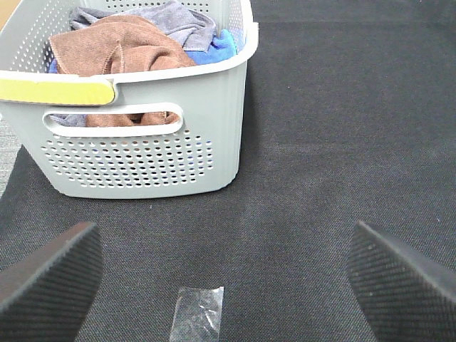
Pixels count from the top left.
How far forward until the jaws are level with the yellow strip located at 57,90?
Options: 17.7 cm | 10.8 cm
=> 17.7 cm
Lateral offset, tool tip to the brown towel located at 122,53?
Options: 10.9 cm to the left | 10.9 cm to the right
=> 10.9 cm to the left
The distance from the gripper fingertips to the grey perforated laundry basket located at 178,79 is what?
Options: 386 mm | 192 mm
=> 192 mm
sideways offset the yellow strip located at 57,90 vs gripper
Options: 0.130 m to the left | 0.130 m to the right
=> 0.130 m to the left
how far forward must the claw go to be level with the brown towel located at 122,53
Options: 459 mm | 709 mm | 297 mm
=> 297 mm
